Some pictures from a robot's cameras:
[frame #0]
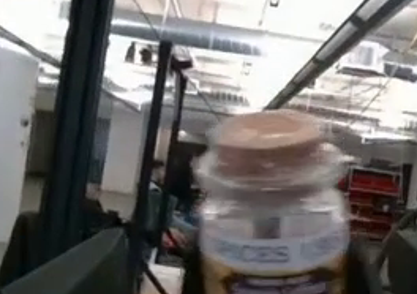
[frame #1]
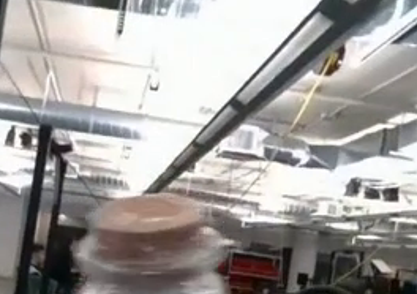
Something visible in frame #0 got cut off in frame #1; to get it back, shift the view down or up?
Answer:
down
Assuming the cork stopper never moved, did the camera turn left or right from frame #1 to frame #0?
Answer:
left
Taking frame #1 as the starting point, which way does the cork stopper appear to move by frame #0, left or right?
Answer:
right
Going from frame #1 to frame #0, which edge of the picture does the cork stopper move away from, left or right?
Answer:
left
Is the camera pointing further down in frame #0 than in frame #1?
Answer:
yes
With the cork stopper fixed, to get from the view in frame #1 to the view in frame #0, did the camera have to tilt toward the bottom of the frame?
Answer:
yes
